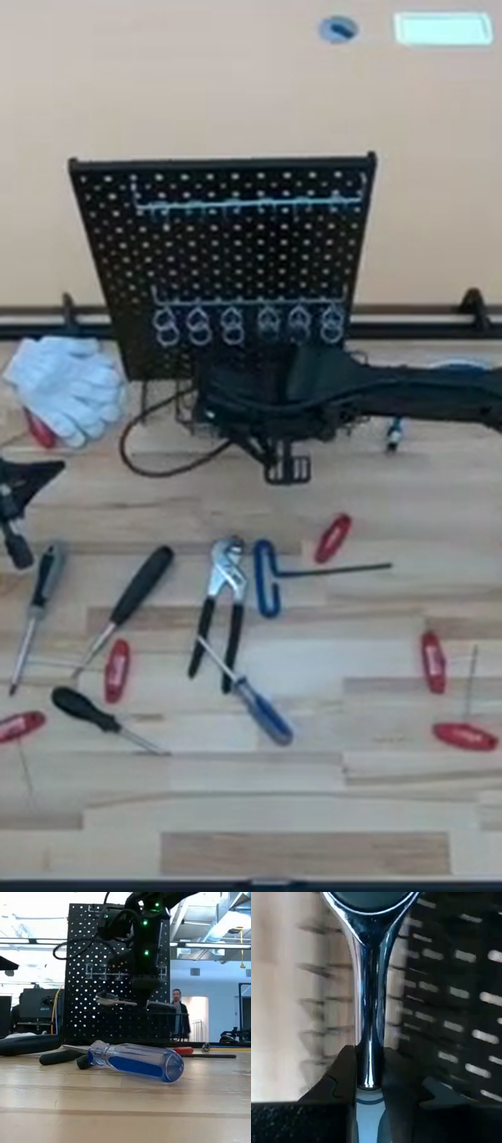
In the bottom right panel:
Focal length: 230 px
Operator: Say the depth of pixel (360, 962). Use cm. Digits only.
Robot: 8.3
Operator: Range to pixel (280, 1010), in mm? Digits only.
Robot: 157
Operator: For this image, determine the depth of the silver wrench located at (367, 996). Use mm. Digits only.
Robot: 87
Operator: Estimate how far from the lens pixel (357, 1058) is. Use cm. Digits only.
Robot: 9.2
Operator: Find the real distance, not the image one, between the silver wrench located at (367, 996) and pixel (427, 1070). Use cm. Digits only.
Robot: 11.0
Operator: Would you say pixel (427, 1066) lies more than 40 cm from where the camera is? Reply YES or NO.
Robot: NO
